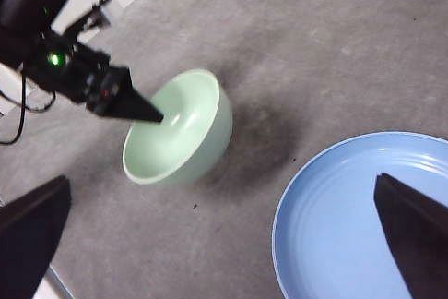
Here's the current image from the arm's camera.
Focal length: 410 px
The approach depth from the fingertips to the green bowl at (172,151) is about 0.322 m.
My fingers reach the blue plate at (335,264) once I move 0.097 m to the right, 0.200 m down and 0.177 m forward.
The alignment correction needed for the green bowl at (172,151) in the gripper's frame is 0.058 m to the left and 0.173 m down.
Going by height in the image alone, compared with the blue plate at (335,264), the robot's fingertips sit higher.
